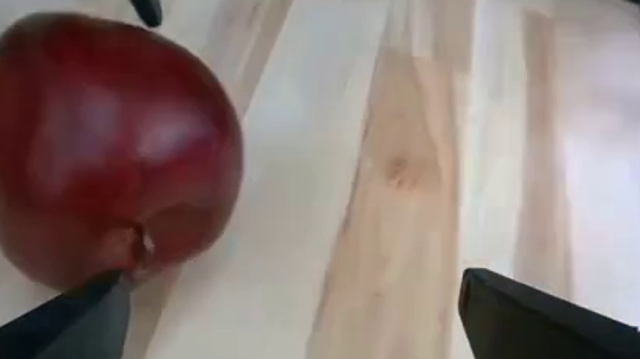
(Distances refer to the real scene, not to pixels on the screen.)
- spatial distance the point at <0, 317> to the point at <471, 74>: 21cm
- depth to the point at <212, 58>: 21cm
- the point at <273, 63> range from camera: 22cm
- farther from lens, the point at <471, 74> or the point at <134, 242>: The point at <471, 74>
